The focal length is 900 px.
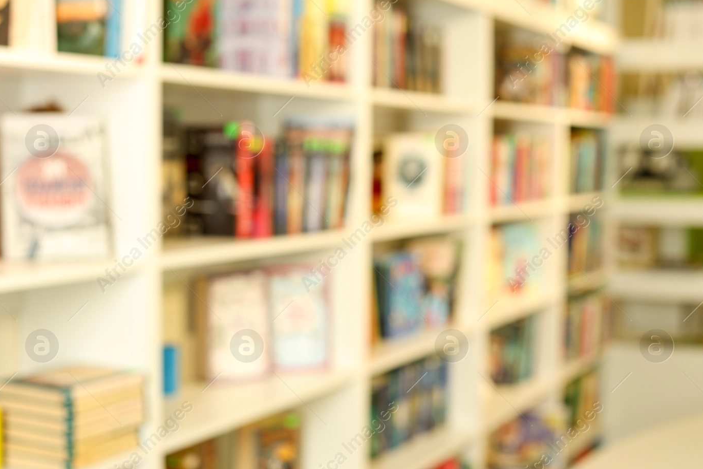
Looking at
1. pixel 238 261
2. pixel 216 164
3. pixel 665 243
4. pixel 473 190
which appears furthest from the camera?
pixel 665 243

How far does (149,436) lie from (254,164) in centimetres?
69

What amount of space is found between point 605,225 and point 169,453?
2.93m

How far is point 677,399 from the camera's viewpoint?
14.3ft

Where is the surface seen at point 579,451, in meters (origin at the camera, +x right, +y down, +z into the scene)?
(1.09, 1.03, 4.26)

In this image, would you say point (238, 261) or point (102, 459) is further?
point (238, 261)

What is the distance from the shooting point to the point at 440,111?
306 centimetres

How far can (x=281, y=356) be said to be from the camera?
2.41 meters

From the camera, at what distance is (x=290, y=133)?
2417mm

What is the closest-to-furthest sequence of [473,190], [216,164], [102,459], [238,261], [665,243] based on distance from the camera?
1. [102,459]
2. [216,164]
3. [238,261]
4. [473,190]
5. [665,243]

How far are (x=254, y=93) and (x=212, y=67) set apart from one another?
145 millimetres

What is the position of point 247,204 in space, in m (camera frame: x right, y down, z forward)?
(-0.25, -0.07, 2.15)

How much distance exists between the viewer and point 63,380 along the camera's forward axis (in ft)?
5.84

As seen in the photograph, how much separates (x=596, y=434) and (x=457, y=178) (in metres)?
2.06

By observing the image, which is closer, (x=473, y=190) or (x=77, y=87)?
(x=77, y=87)

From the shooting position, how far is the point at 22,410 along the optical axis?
1.73m

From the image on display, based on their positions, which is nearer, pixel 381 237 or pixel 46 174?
pixel 46 174

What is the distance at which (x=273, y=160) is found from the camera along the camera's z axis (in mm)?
2234

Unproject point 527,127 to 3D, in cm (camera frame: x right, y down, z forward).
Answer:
(76, -46, 385)

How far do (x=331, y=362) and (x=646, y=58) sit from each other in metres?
2.66

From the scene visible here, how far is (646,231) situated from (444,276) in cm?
189

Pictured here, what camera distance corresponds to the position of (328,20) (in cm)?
240

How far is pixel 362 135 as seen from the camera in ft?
8.08
